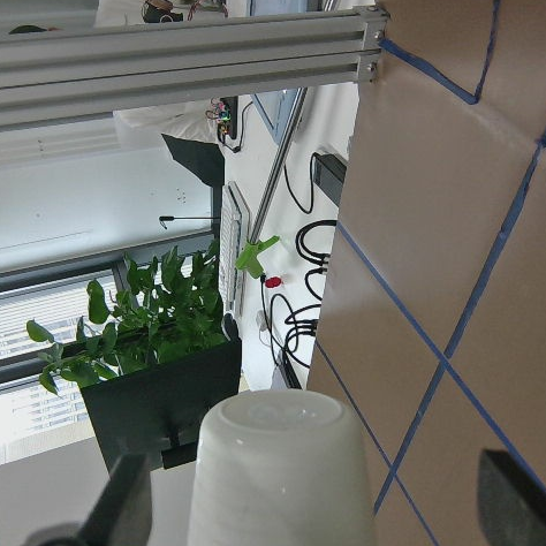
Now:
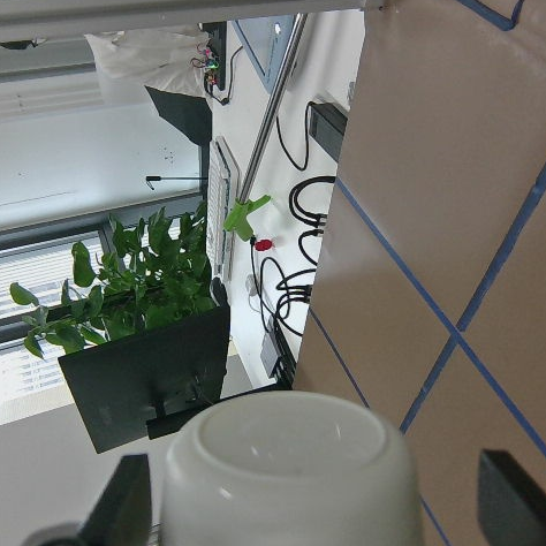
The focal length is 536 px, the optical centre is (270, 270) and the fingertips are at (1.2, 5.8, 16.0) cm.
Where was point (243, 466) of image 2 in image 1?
[252, 426]
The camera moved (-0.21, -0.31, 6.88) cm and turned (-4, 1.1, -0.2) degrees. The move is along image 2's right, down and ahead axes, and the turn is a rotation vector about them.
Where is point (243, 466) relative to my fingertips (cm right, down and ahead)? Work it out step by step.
Match in image 1: (252, 426)
Lens distortion: small
Without the rotation = (252, 426) rotated by (4, -1.1, 0.2) degrees = (242, 386)
Parallax in y = 386 - 466 = -80 px
Pixels from centre = 386 - 270 = 116 px
Depth = (focal length * move down - pixels from centre * move ahead) / parallax = (536 * (-0.31) - 116 * 6.88) / (-80) = (-166.16 - 798.08) / (-80) = -964.24 / (-80) = 12.1 cm
Right of the camera = (x - centre x) * depth / focal length = (243 - 270) * 12.1 / 536 = -0.6 cm
Down from the camera = (y - centre y) * depth / focal length = (466 - 270) * 12.1 / 536 = 4.4 cm
Offset = (right, down, depth) - fingertips = (-0.6, 4.4, 12.1) - (1.2, 5.8, 16.0) = (-1.8, -1.4, -3.9) cm
If I closed now, would that point be between the fingertips? maybe
